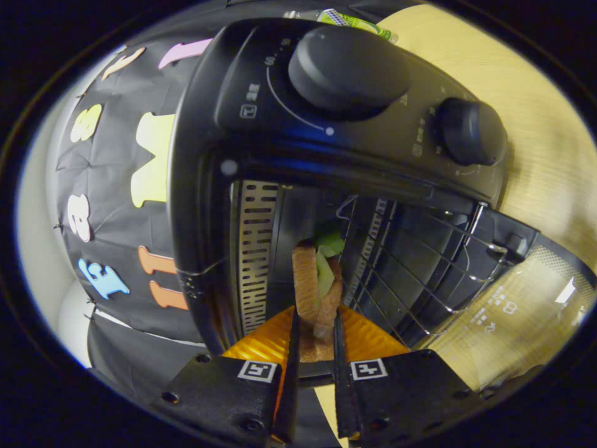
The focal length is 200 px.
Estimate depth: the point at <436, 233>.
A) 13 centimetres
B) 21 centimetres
A
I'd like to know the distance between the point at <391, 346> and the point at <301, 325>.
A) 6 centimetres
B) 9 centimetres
A
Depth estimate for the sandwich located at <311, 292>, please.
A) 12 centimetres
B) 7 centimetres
A
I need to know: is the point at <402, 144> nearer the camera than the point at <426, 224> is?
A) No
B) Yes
B
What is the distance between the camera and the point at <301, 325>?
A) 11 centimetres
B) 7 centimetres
A
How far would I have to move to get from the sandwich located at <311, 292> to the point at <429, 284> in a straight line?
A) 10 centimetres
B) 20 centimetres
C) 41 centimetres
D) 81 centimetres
A
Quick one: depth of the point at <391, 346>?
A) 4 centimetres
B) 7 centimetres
B
